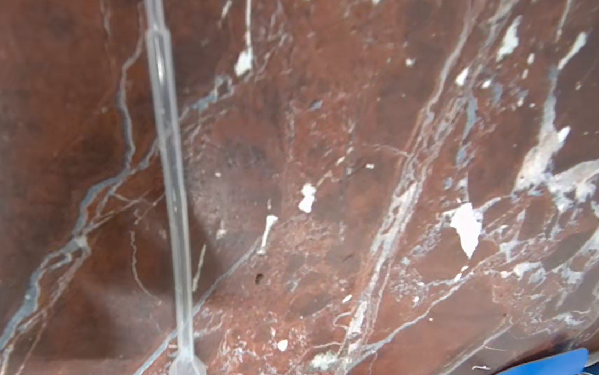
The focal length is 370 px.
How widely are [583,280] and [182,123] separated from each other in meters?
0.23

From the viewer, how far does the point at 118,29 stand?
0.07m

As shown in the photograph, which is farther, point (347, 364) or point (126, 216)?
point (347, 364)

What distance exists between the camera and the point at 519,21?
0.12 meters

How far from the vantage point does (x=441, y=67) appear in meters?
0.11

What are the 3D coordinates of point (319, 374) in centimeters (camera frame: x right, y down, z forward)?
(0.7, 7.1, 15.1)

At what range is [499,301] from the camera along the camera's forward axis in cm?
19.4

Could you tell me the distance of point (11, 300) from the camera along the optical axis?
0.242 ft

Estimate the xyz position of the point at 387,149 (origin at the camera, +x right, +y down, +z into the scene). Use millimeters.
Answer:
(23, -9, 116)

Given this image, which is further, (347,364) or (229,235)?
(347,364)

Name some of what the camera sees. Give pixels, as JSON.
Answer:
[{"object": "thin clear rod", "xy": [168, 145]}]

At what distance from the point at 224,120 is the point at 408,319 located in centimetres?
11.8

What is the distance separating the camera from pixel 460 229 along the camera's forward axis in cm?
15.2

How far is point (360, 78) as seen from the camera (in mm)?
101

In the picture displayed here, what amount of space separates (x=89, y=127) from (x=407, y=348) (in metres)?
0.16

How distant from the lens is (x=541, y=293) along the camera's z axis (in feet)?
0.69

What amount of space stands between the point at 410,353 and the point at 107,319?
0.14 meters

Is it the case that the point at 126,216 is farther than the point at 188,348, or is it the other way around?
the point at 188,348
